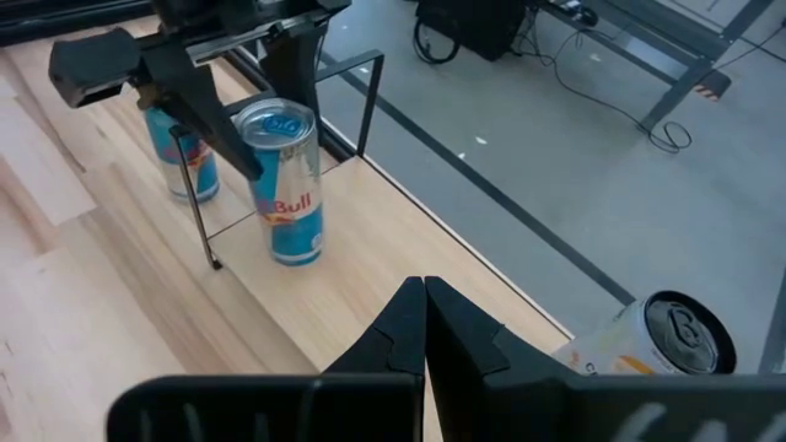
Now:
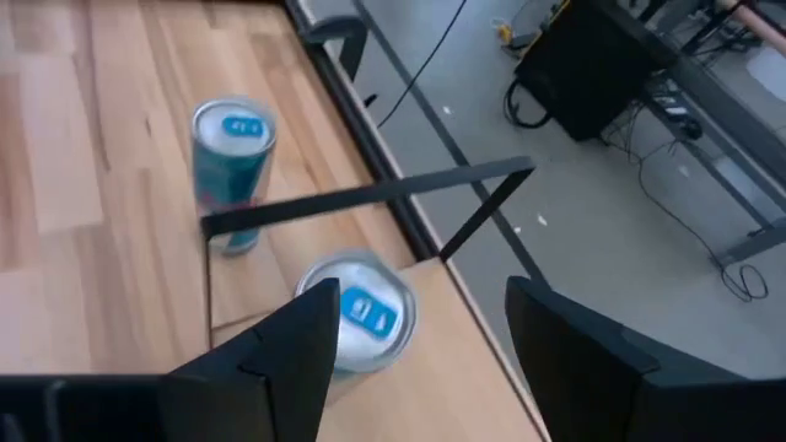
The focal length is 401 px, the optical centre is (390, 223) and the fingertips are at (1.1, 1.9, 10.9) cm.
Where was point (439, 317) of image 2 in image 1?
[370, 193]
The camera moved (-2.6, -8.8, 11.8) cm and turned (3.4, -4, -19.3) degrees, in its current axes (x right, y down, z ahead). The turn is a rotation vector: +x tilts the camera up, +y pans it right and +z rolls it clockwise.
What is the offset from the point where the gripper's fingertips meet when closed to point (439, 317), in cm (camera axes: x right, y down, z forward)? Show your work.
In image 1: (370, 193)
Lens distortion: small
With the camera's turn undone = (370, 193) rotated by (-3.4, 4, 19.3) degrees = (405, 216)
Parallax in y = 216 - 317 = -101 px
Pixels from centre = 216 - 223 = -7 px
Depth = (focal length * move down - pixels from centre * move ahead) / parallax = (401 * (-8.8) - (-7) * 11.8) / (-101) = (-3528.8 - (-82.6)) / (-101) = -3446.2 / (-101) = 34.1 cm
Right of the camera = (x - centre x) * depth / focal length = (439 - 390) * 34.1 / 401 = 4.2 cm
Down from the camera = (y - centre y) * depth / focal length = (317 - 223) * 34.1 / 401 = 8.0 cm
Offset = (right, down, depth) - fingertips = (4.2, 8.0, 34.1) - (1.1, 1.9, 10.9) = (3.1, 6.1, 23.2) cm
Between the fingers? no
